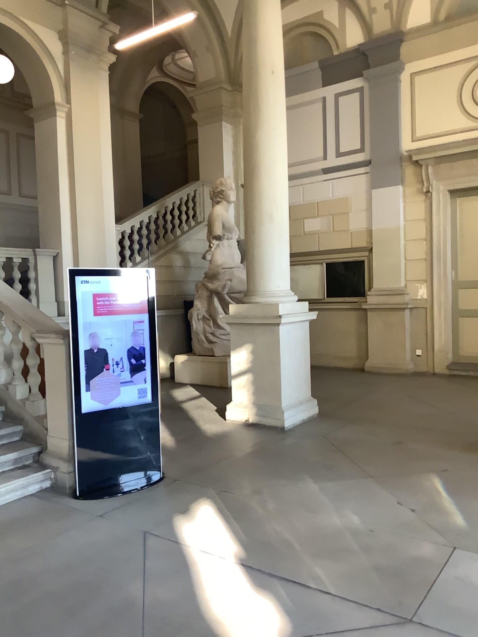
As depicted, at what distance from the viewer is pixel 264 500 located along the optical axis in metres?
3.93

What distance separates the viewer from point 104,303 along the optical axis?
4.38 m

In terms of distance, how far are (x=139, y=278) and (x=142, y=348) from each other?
1.99 feet

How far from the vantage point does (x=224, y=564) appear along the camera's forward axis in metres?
3.03

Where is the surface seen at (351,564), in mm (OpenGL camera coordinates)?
(639, -1432, -2982)

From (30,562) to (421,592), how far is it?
2.21 meters

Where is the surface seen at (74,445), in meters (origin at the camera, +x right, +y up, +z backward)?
(-1.31, -1.08, -4.24)

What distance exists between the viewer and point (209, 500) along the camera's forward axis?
3.96 meters

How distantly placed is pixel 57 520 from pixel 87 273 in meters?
1.89

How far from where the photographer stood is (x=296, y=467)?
4637mm

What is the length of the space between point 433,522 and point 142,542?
1.89 m

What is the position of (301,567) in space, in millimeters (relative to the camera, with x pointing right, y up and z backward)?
(357, -1443, -2975)

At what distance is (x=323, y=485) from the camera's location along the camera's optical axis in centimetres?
419

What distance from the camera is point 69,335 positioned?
440 centimetres

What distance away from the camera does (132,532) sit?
3.47m

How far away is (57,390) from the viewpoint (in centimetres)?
447
